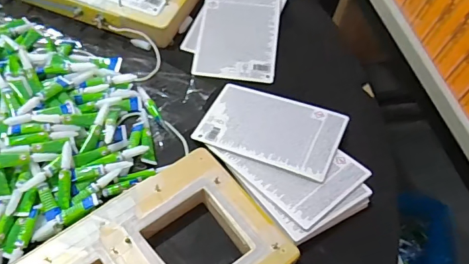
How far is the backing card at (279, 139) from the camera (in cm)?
52.9
